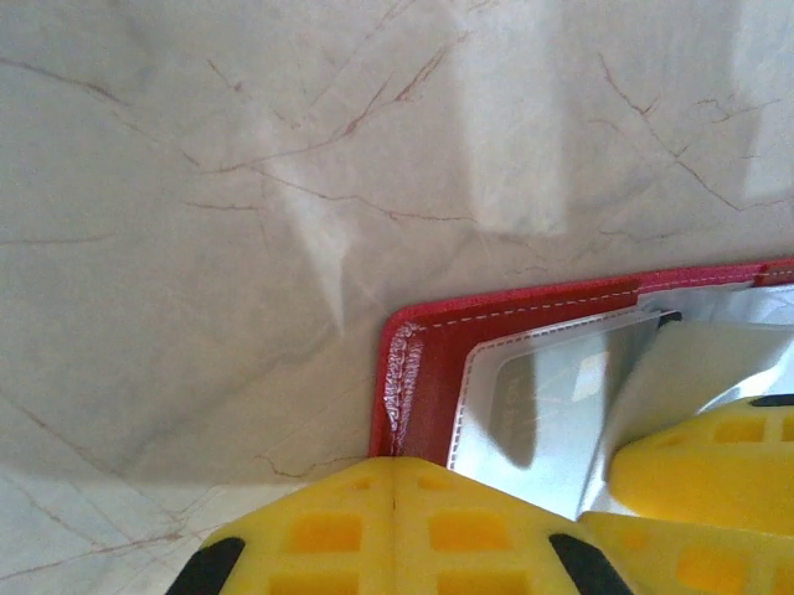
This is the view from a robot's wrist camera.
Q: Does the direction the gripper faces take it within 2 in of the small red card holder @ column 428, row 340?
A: yes
